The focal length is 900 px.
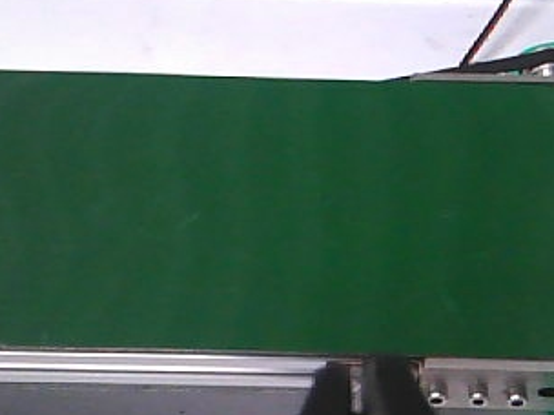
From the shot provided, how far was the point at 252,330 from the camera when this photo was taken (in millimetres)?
324

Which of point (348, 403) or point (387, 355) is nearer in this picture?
point (348, 403)

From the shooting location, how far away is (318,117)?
1.292 ft

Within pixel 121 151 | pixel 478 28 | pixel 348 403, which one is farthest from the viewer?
pixel 478 28

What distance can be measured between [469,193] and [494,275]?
0.04 metres

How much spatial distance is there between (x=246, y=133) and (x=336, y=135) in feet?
0.13

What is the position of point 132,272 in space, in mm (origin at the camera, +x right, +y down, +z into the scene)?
(-54, 24, 343)

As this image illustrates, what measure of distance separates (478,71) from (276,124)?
10.4 centimetres

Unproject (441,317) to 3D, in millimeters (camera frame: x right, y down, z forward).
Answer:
(60, 40, 322)

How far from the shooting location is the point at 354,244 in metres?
0.35

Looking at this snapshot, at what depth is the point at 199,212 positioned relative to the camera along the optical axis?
361 millimetres

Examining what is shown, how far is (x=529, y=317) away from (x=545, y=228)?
4.4 centimetres

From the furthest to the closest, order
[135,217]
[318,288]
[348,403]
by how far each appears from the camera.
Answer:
1. [135,217]
2. [318,288]
3. [348,403]

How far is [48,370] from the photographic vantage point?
0.33 m

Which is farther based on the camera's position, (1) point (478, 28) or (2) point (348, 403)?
(1) point (478, 28)

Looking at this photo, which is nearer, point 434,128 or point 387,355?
point 387,355

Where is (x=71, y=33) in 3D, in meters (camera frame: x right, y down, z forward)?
(-0.121, -0.103, 0.545)

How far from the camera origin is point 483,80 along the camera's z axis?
0.40m

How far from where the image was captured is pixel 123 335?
1.067ft

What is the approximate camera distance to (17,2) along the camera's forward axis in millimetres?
564

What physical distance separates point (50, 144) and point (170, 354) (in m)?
0.12

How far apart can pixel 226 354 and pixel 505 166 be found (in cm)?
14.1

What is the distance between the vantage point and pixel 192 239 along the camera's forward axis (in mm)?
352
